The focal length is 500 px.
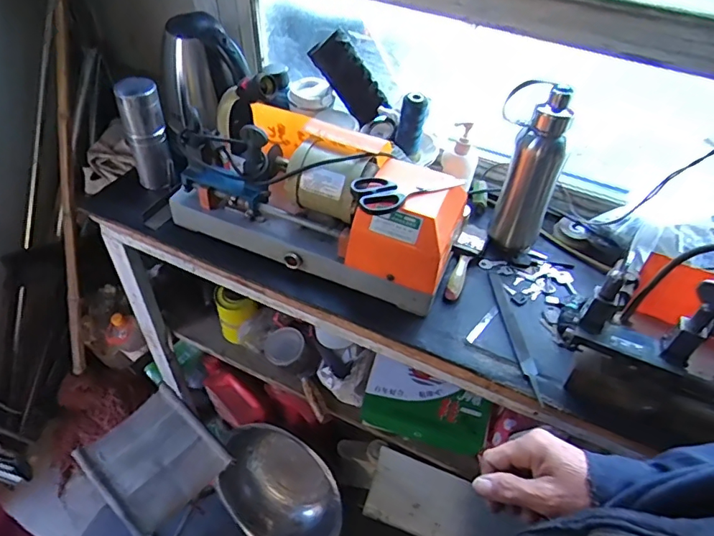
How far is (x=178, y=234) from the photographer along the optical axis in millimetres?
795

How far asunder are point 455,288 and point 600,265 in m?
0.232

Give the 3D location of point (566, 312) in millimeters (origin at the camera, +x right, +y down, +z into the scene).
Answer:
(294, 62, 700)

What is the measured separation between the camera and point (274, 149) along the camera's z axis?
753mm

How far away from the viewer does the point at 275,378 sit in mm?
1034

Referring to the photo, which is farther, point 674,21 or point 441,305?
point 441,305

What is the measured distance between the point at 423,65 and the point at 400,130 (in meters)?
0.111

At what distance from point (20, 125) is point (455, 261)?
94.6 cm

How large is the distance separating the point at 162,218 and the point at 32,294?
56.9 cm

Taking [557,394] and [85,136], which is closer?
[557,394]

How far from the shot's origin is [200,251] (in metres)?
0.786

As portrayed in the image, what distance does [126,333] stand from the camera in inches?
48.38

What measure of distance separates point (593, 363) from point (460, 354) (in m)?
0.164

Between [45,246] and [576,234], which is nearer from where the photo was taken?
[576,234]

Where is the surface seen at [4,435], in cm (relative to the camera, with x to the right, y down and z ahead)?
(-85.2, 40.4, 120.4)

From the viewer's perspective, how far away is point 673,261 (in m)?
0.573

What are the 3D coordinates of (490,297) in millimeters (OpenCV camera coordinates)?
(198, 43, 738)

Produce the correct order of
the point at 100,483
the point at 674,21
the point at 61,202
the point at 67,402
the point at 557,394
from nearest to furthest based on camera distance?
the point at 674,21 < the point at 557,394 < the point at 100,483 < the point at 61,202 < the point at 67,402

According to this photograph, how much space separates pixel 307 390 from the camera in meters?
1.018

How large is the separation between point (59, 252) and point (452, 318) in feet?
3.100

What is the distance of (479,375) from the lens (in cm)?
66.7

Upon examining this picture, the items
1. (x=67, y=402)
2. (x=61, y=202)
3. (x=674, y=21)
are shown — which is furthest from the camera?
(x=67, y=402)

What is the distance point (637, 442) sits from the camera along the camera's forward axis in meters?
0.602
